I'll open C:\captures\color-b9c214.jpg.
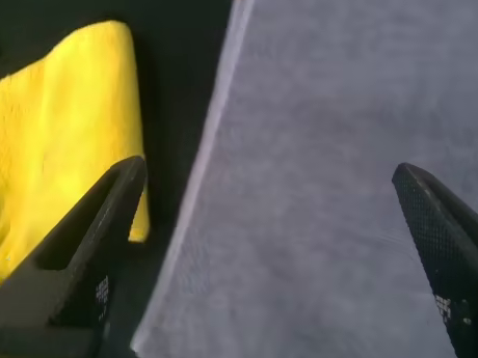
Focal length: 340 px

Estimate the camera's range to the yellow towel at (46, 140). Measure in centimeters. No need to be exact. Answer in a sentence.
In this image, the depth of the yellow towel at (46, 140) is roughly 21 cm.

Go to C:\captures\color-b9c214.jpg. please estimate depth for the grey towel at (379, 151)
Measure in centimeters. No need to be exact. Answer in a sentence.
The distance from the camera to the grey towel at (379, 151) is 19 cm.

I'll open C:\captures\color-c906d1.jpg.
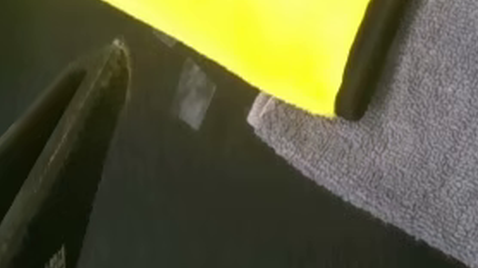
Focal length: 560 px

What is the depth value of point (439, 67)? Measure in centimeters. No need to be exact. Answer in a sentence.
From where the picture was taken, point (439, 67) is about 19 cm away.

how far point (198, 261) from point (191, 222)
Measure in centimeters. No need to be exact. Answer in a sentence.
In the real scene, point (198, 261) and point (191, 222) are separated by 2 cm, point to point.

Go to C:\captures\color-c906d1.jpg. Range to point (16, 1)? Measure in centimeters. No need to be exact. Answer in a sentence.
From the look of it, point (16, 1) is 32 cm from the camera.

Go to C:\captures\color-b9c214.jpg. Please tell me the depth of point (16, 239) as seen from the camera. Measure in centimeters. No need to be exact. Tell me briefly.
The camera is separated from point (16, 239) by 20 cm.

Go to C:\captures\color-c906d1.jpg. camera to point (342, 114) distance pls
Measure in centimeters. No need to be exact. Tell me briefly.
The camera sees point (342, 114) at a depth of 20 cm.

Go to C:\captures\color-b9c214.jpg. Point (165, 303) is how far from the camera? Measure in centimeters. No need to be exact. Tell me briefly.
Along the camera's viewing axis, point (165, 303) is 21 cm out.

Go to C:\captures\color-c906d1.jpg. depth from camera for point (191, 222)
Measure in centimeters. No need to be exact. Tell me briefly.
The distance from the camera to point (191, 222) is 26 cm.

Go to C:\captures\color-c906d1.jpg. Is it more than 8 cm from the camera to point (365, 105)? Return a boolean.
true

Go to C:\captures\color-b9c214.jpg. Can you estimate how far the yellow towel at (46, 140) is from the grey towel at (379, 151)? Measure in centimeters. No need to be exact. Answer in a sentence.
The grey towel at (379, 151) and the yellow towel at (46, 140) are 20 cm apart.

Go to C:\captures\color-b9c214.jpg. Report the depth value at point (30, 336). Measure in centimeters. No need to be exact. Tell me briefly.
From the lens, point (30, 336) is about 6 cm away.

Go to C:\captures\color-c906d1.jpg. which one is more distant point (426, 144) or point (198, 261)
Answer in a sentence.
Between point (198, 261) and point (426, 144), the one that lies farther from the camera is point (198, 261).

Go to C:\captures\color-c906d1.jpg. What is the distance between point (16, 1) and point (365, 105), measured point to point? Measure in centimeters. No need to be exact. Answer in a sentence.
In the real scene, point (16, 1) and point (365, 105) are separated by 21 cm, point to point.

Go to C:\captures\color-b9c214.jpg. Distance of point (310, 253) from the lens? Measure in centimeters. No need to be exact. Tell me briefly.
Point (310, 253) lies at roughly 19 cm from the camera.

